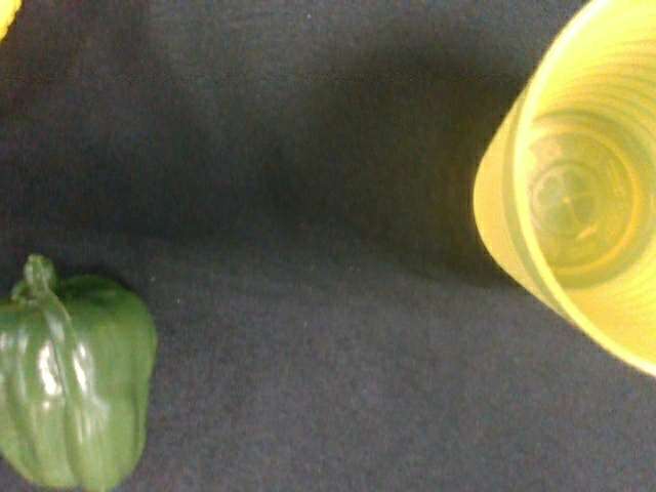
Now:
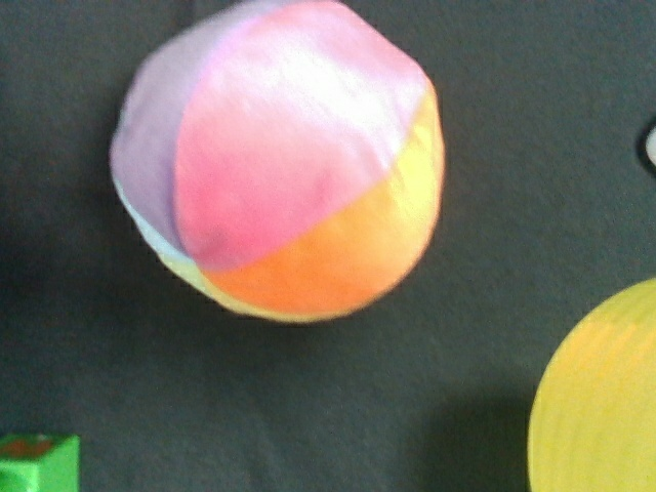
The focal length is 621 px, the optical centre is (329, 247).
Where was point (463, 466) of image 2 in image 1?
out of view
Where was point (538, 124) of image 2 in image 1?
out of view
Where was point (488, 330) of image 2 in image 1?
out of view
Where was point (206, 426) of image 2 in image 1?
out of view
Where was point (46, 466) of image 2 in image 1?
out of view
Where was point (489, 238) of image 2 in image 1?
out of view
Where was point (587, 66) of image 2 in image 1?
out of view
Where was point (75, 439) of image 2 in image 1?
out of view
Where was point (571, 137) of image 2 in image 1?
out of view
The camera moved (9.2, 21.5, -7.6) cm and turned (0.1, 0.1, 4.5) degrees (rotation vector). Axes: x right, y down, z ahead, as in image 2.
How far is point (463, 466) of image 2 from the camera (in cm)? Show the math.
In image 1: out of view, so can't triangulate
Depth ≈ 27.2 cm
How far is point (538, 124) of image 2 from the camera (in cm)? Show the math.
In image 1: out of view, so can't triangulate
Depth ≈ 27.0 cm
